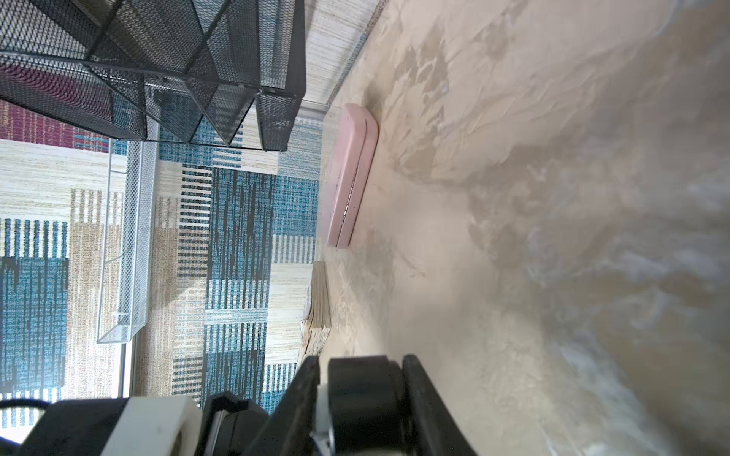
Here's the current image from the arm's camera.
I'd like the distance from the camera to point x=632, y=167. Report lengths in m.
0.075 m
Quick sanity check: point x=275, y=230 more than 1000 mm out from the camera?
no
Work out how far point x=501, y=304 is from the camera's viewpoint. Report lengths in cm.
11.4 cm
